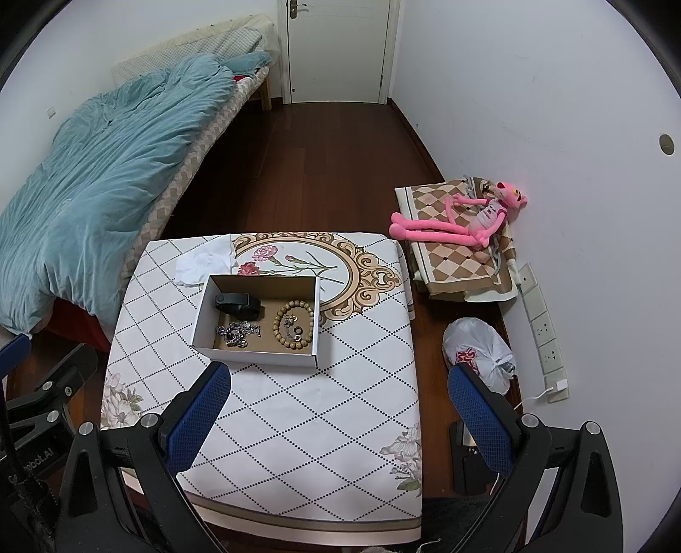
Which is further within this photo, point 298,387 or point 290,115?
point 290,115

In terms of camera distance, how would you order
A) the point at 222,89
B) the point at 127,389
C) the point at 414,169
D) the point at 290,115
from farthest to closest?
1. the point at 290,115
2. the point at 414,169
3. the point at 222,89
4. the point at 127,389

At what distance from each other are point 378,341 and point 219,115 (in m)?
1.12

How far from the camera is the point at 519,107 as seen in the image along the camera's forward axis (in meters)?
0.55

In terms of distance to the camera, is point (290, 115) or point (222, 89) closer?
point (222, 89)

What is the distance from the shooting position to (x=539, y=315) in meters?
0.63

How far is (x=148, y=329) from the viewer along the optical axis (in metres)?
0.40

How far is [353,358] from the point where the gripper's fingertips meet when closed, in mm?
277

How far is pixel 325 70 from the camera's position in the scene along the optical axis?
163.6cm

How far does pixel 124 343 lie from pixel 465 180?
1194mm

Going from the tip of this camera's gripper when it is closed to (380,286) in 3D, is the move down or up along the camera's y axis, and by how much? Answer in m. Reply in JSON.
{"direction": "up", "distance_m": 0.041}

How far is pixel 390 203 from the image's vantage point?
1230 mm

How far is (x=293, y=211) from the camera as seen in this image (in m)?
1.17

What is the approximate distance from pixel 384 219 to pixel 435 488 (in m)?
1.11

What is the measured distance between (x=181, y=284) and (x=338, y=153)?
1.32 meters

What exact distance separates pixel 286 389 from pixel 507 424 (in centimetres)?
34.8

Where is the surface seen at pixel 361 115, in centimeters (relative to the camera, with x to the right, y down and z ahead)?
(18.3, -140.7, 177.8)

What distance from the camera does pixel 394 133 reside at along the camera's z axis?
163.0 cm

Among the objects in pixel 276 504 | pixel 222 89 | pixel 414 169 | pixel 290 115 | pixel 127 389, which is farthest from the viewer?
pixel 290 115

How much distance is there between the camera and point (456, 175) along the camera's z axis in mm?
1090

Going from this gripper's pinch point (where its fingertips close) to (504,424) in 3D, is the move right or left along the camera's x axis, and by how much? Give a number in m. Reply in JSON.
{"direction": "right", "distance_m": 0.052}

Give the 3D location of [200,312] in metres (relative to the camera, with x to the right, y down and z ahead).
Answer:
(-0.204, 0.034, 0.349)

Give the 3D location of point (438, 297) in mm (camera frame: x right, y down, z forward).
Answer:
(330, 26, 826)

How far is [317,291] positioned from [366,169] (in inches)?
47.70

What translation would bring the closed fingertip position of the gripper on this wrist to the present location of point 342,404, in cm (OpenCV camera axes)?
(0.5, 13.2, 23.0)

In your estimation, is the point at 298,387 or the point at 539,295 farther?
the point at 539,295

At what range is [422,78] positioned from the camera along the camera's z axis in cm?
120.0
